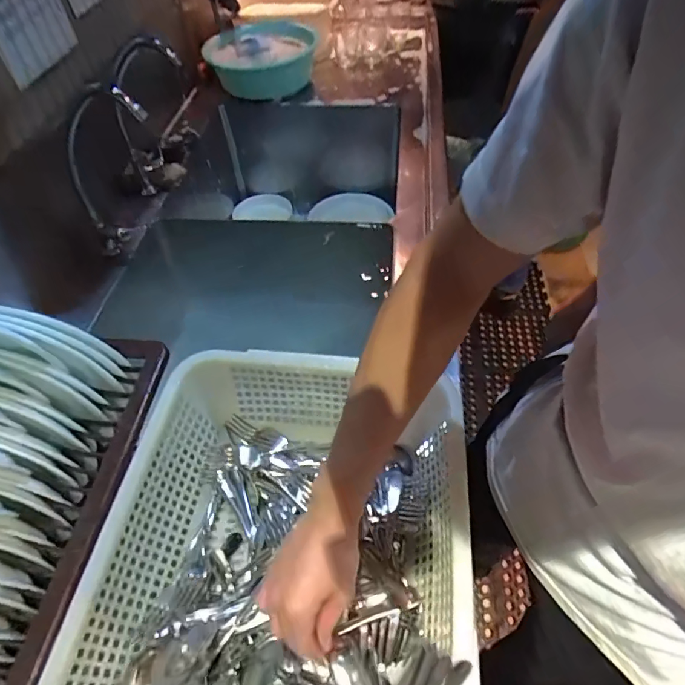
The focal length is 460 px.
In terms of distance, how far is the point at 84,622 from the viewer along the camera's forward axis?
0.409m

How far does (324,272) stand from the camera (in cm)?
99.8

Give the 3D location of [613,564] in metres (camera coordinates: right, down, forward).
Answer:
(0.217, 0.178, 0.365)

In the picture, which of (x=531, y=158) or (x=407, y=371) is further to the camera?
(x=407, y=371)

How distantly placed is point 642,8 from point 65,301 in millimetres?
926

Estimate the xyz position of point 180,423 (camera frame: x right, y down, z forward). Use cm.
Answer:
(-19.6, 9.9, 55.3)

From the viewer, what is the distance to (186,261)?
0.896 m

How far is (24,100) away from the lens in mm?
762

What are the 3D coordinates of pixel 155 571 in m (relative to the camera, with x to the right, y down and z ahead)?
(-0.204, 0.251, 0.500)

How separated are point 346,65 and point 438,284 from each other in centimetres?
130.5

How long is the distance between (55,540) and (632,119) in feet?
1.871

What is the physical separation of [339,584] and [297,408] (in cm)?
25.3

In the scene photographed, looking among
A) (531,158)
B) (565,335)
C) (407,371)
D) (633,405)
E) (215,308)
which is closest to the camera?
(531,158)

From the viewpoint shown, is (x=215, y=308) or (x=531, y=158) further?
(x=215, y=308)

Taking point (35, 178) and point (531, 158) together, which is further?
point (35, 178)

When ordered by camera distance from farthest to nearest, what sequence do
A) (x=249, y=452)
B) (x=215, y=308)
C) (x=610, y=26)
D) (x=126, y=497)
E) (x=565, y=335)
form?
1. (x=215, y=308)
2. (x=565, y=335)
3. (x=249, y=452)
4. (x=126, y=497)
5. (x=610, y=26)

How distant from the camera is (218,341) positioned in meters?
0.967

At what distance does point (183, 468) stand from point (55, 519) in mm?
140

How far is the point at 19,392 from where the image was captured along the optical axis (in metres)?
0.471

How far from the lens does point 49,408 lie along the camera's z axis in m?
0.494

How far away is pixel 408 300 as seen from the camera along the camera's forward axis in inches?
14.52

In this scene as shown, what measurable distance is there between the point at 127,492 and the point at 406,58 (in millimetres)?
1537

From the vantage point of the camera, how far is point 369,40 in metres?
1.390
